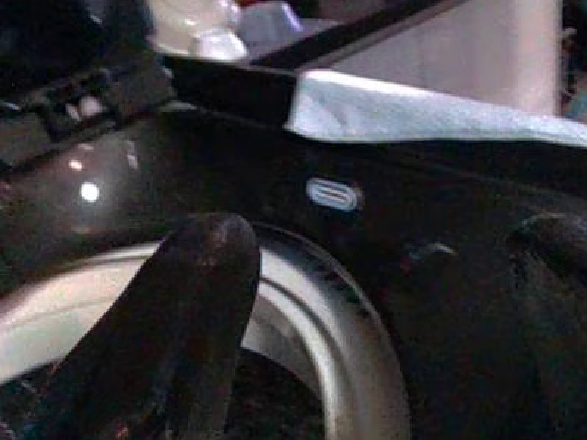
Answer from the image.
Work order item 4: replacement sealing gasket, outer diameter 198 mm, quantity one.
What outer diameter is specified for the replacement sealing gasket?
198 mm
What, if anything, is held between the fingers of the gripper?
Nothing visible
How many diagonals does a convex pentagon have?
A convex pentagon has five diagonals.
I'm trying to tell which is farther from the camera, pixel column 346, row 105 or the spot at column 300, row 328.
spot at column 300, row 328
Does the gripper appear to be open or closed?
Open
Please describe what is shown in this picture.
The picture shows dark gripper fingers over a glossy black object with a round, silver-rimmed opening, with a white sheet of cloth or paper lying along its far edge.
